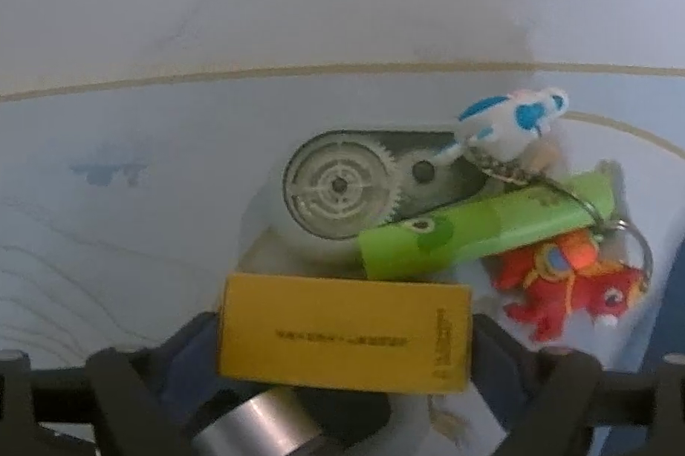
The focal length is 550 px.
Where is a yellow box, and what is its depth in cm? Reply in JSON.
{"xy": [319, 332], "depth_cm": 13.4}
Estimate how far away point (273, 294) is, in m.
0.138
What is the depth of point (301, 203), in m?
0.184
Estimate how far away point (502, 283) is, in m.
0.174
